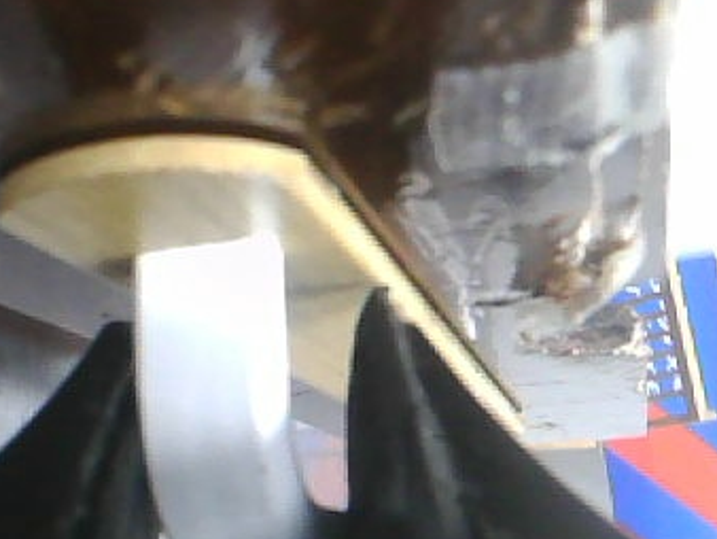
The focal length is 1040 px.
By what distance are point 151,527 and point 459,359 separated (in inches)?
3.91

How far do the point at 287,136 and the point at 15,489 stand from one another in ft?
0.12

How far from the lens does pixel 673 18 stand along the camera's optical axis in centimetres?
8.6

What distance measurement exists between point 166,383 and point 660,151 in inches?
2.40

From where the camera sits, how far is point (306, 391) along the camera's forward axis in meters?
0.21

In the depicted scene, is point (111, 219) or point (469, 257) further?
point (469, 257)

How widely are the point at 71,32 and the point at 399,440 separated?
5.0 centimetres

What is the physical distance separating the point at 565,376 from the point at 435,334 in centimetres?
14.7

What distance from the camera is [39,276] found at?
0.448 feet

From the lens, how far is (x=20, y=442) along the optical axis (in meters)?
0.09

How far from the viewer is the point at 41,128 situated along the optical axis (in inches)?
3.44

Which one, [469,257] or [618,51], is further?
[469,257]

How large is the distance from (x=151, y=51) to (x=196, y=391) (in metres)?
0.04

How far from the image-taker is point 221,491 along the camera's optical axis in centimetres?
10.4

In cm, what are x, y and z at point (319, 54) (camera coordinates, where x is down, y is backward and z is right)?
(-1.7, -8.0, -0.3)

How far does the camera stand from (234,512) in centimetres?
10.5

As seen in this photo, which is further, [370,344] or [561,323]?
[561,323]

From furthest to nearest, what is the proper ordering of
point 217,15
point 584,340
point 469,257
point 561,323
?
point 584,340 > point 561,323 > point 469,257 > point 217,15

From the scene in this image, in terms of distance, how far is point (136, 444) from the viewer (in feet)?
0.33

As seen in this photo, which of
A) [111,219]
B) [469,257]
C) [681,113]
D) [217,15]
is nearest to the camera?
[217,15]

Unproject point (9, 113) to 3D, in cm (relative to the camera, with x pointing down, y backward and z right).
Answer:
(-1.3, -8.5, -2.9)

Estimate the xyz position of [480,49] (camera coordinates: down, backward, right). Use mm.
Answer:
(-18, -83, 10)

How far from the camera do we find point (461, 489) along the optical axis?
0.09m
